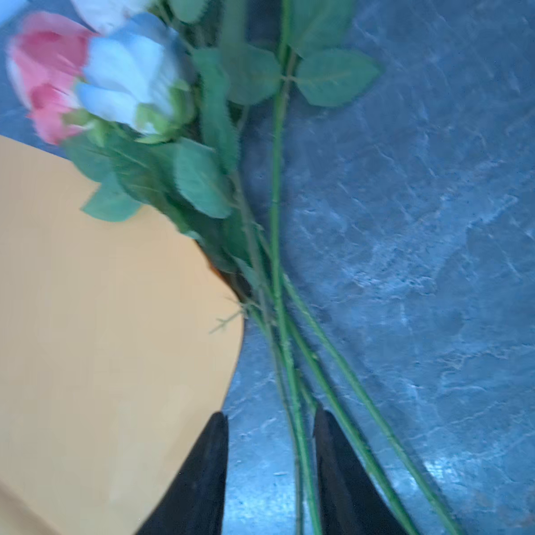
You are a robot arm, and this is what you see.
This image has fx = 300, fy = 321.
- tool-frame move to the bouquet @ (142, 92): left: 3 inches; up: 4 inches; forward: 5 inches
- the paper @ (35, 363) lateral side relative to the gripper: left
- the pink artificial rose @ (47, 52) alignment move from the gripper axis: left: 6 inches; up: 4 inches
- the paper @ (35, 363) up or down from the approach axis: down
